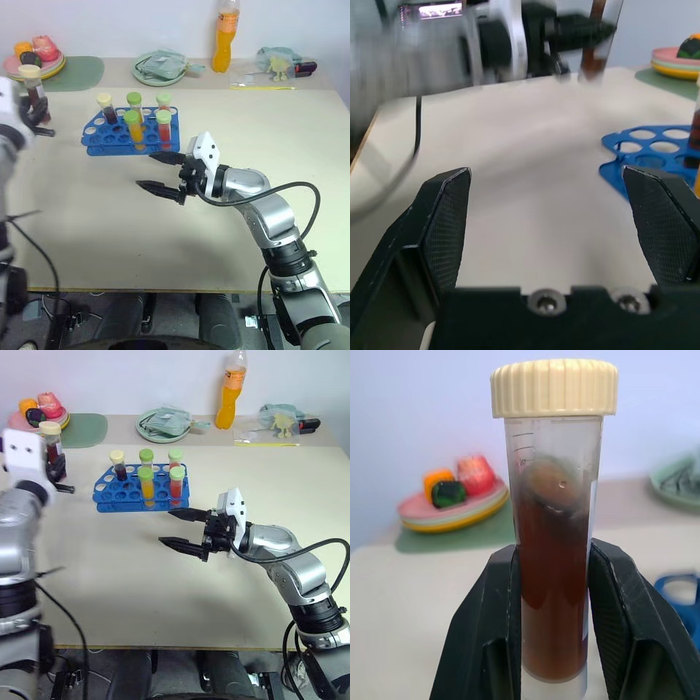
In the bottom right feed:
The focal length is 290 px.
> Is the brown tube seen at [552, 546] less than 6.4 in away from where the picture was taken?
Yes.
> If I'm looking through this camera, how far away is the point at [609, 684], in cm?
7 cm.
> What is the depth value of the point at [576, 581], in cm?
9 cm.
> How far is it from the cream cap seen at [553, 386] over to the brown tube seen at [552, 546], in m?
0.04 m.
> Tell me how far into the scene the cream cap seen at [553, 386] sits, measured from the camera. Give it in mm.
66 mm.
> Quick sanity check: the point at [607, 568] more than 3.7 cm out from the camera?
Yes.
